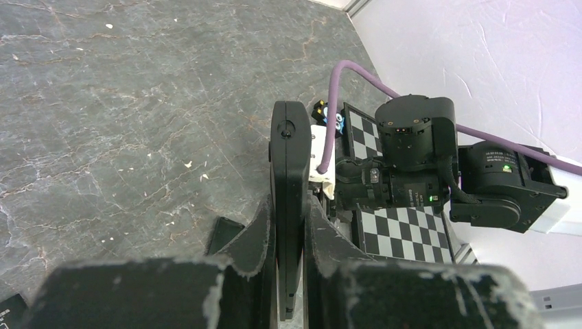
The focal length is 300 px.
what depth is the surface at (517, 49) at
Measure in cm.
The depth is 62.2 cm.

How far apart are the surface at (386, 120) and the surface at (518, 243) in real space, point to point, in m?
It's about 0.652 m.

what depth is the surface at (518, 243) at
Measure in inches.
27.2 in.

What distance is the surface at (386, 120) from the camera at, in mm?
Looks like 269 mm.

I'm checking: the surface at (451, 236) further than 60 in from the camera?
no

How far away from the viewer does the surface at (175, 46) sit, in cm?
Looks like 42.3 cm.

